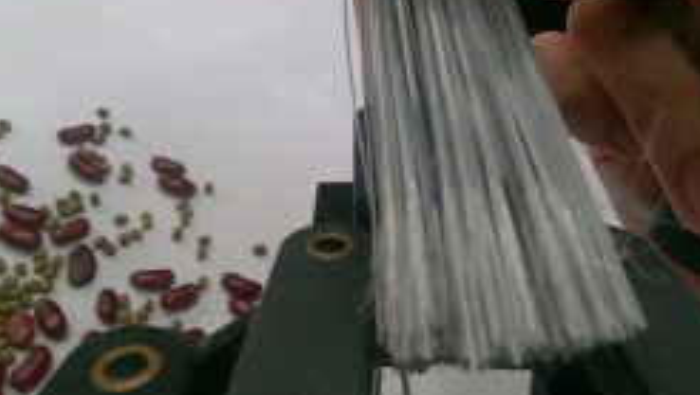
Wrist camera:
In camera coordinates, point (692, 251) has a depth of 14.1 centimetres.
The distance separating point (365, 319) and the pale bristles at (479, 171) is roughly 2.1 centimetres.
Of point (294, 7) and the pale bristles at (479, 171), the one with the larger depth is point (294, 7).
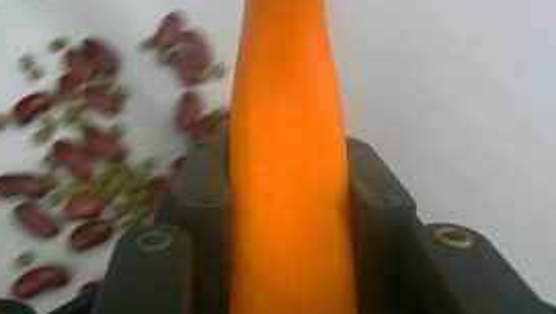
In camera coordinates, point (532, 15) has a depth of 21.8 centimetres.
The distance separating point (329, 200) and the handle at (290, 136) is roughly 1.3 centimetres.
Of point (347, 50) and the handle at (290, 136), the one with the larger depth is point (347, 50).
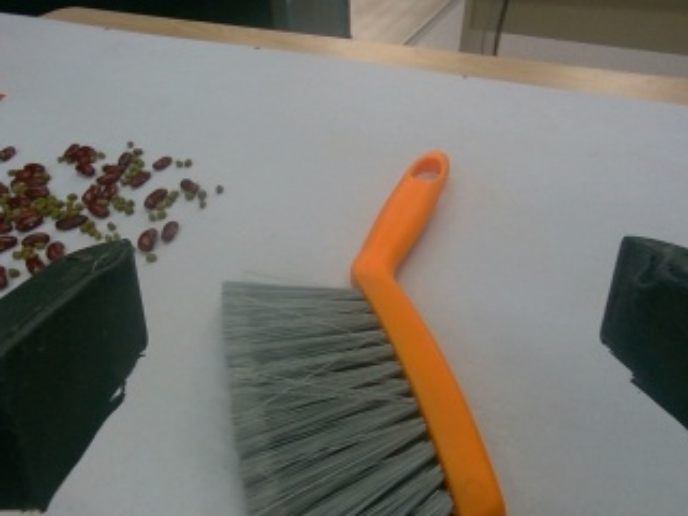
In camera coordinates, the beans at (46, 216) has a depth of 27.0 centimetres.
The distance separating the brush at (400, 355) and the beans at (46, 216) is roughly 22.4 centimetres.
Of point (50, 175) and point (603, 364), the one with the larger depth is point (50, 175).
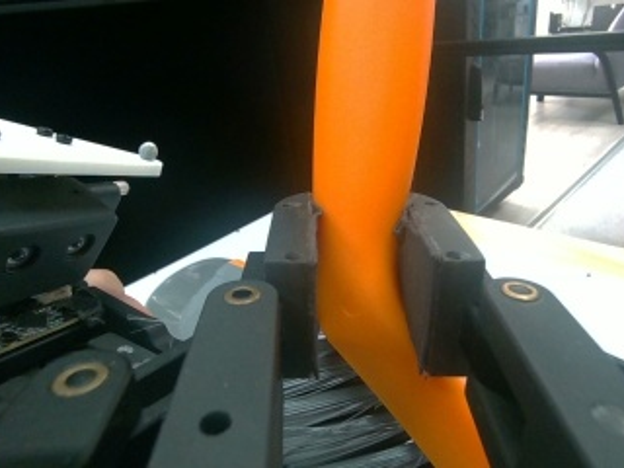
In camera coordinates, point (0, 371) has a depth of 11.1 centimetres.
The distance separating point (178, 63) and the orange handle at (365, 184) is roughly 115.4 centimetres.
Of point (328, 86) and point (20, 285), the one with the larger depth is point (20, 285).
